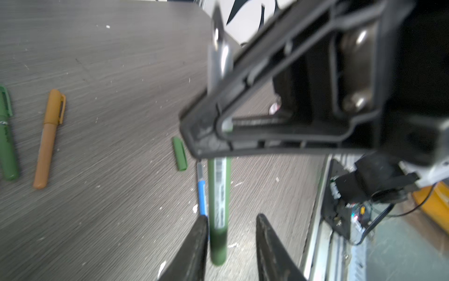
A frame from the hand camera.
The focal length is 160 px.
planar end effector move to the orange-brown pen at (52, 120) - Left: 23.8 cm, up: 0.8 cm.
fingers to the orange-brown pen at (52, 120) forward along the tool axis - 13.9 cm.
fingertip advance needed to reach the blue pen at (201, 183) - 13.4 cm.
lateral correction for the blue pen at (201, 183) - Left: 4.3 cm.
